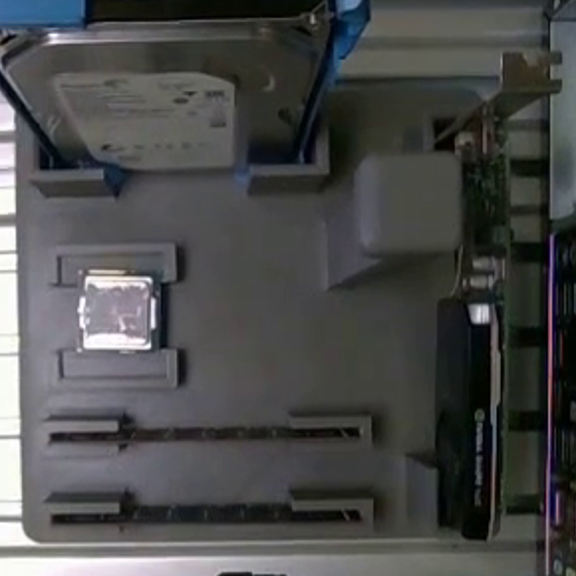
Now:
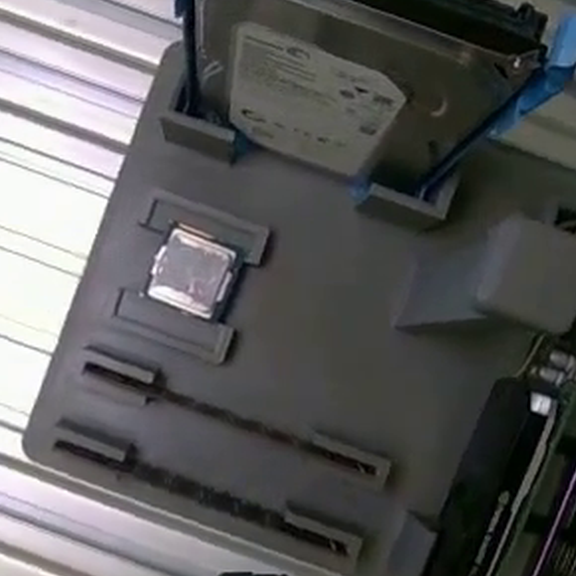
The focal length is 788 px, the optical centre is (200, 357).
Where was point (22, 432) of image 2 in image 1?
[20, 519]
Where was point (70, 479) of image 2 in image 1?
[83, 546]
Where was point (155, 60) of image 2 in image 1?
[10, 126]
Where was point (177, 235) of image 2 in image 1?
[91, 282]
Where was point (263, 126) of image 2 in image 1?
[126, 153]
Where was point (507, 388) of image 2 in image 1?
[447, 308]
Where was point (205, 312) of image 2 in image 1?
[144, 344]
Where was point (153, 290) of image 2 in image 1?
[88, 342]
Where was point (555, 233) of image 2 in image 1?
[414, 156]
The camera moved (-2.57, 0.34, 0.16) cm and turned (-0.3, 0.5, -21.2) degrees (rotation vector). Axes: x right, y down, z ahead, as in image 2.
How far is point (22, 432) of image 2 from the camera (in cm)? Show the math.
Same point in image 1: (20, 519)
Lens distortion: small
Corrected for the turn = (20, 519) rotated by (0.3, -0.5, 21.2) degrees = (-33, 438)
Parallax in x = -33 - 22 = -55 px
Pixels from centre = -33 - 200 = -233 px
Depth = (focal length · move right - pixels from centre · move ahead) / parallax = (788 · (-2.57) - (-233) · 0.16) / (-55) = (-2025.16 - (-37.28)) / (-55) = -1987.88 / (-55) = 36.1 cm
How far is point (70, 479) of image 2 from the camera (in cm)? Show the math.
Same point in image 1: (83, 546)
Lens distortion: small
Corrected for the turn = (83, 546) rotated by (0.3, -0.5, 21.2) degrees = (16, 486)
Parallax in x = 16 - 70 = -54 px
Pixels from centre = 16 - 200 = -184 px
Depth = (focal length · move right - pixels from centre · move ahead) / parallax = (788 · (-2.57) - (-184) · 0.16) / (-54) = (-2025.16 - (-29.44)) / (-54) = -1995.72 / (-54) = 37.0 cm
